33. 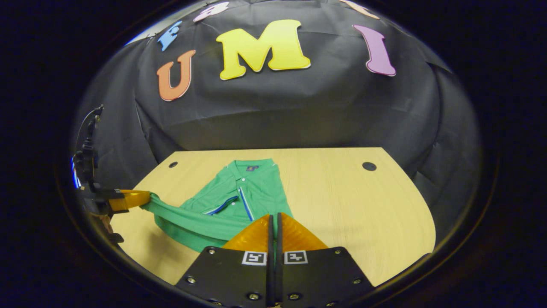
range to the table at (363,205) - 0.262 metres
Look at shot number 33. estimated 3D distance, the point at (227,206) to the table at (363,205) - 0.338 metres
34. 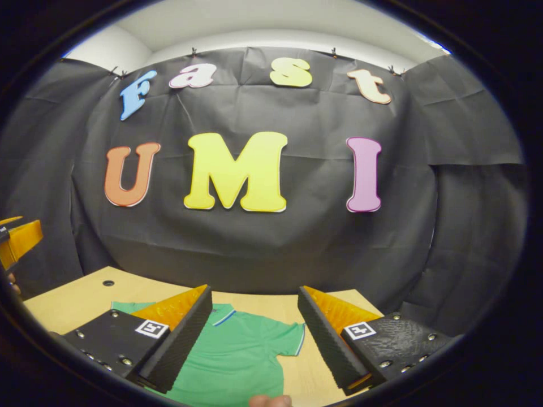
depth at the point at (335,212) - 0.591 metres
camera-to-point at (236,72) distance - 0.635 metres
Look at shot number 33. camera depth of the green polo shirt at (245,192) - 0.349 metres
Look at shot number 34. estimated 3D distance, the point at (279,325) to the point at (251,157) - 0.609 metres
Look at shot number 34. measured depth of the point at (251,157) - 0.604 metres
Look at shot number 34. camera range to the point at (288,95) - 0.635 metres
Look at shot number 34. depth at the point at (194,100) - 0.613 metres
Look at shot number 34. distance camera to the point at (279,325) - 0.402 metres
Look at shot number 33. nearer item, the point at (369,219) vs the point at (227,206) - The point at (369,219)
